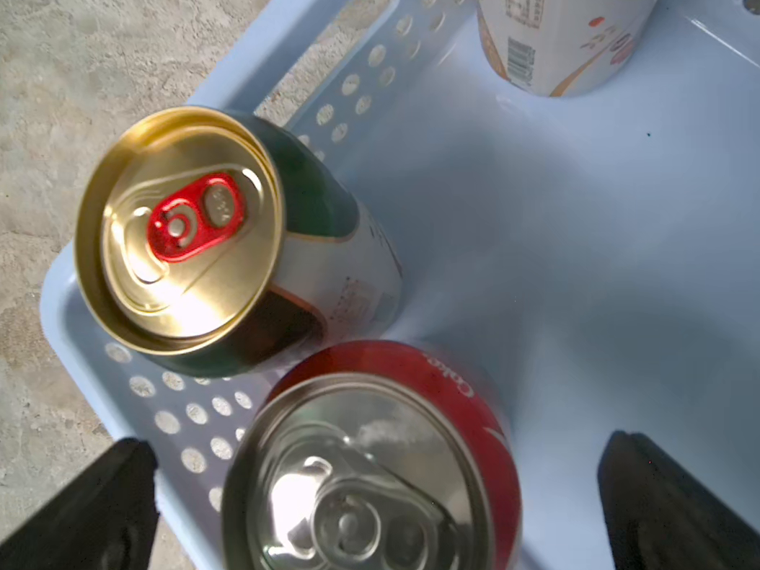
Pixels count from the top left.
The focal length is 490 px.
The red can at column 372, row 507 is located 0.6 cm from the end effector's fingertips.
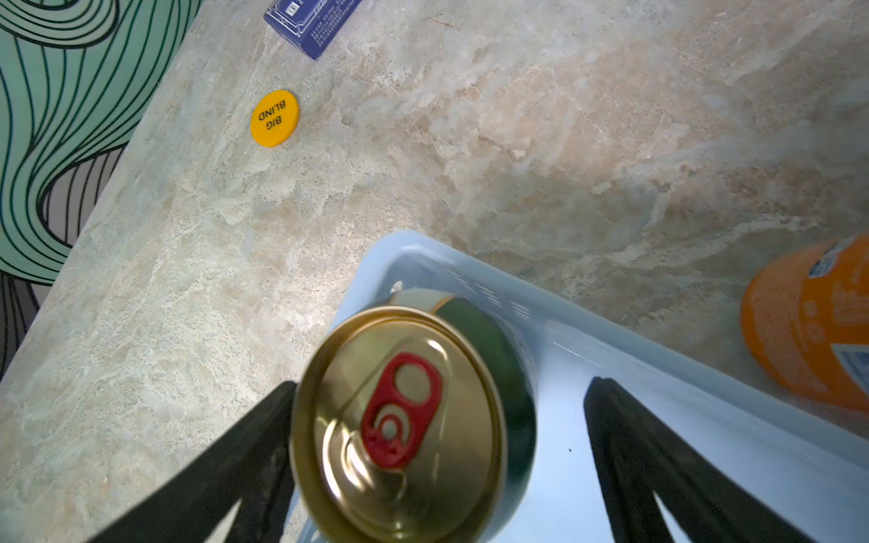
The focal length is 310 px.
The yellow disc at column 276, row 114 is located 29.9 cm from the end effector's fingertips.
